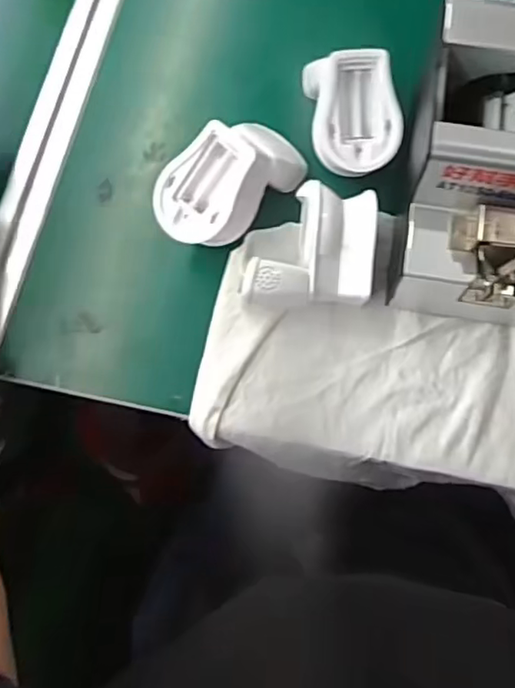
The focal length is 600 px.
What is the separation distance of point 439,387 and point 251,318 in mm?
157

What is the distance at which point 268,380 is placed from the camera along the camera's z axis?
0.477 metres

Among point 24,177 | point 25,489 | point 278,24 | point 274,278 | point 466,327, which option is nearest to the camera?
point 274,278

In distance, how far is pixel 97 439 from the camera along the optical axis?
1.013 metres

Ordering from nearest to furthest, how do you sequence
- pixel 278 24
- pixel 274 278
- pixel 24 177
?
pixel 274 278 → pixel 24 177 → pixel 278 24

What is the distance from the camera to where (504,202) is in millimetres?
390

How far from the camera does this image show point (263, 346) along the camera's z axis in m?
0.476

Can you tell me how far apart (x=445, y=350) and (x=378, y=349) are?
53mm

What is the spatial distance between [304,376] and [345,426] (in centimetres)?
5.1

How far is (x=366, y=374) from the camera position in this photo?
467 mm

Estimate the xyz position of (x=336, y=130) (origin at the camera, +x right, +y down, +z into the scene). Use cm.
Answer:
(6.1, -16.5, 45.1)

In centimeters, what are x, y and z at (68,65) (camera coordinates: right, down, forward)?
(-17.3, -25.6, 54.6)

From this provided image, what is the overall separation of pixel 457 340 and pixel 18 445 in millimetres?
729

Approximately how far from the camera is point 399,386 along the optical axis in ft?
1.516

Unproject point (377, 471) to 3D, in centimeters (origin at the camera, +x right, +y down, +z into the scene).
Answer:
(11.8, 12.4, 59.2)

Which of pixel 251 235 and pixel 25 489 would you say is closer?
pixel 251 235

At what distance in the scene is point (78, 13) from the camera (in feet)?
1.808

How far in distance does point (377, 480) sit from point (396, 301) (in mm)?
206

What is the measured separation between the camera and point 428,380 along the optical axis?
0.464m

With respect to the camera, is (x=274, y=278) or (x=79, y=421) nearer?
(x=274, y=278)

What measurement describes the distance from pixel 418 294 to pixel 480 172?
0.415 feet

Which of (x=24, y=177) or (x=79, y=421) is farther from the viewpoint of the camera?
(x=79, y=421)

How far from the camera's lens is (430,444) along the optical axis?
1.489 feet
